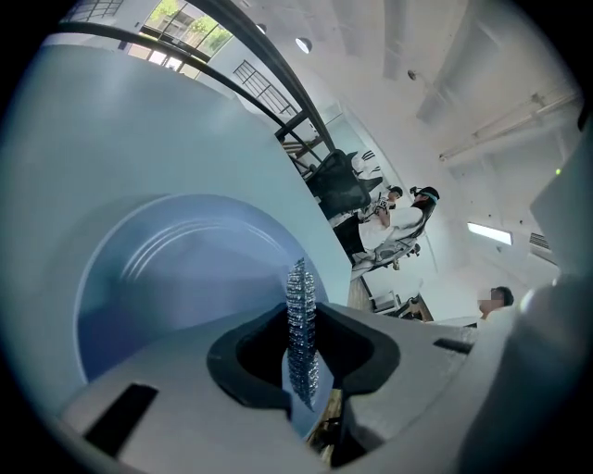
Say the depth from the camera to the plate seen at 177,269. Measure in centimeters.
Roughly 9.5 centimeters.

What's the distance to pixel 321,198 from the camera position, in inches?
Roughly 47.3 inches.

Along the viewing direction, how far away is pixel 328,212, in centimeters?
Roughly 126.7 centimeters.

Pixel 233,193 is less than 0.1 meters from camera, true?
No.

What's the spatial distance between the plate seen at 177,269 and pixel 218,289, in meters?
Roughly 0.041 meters.

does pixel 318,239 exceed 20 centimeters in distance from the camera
Yes.

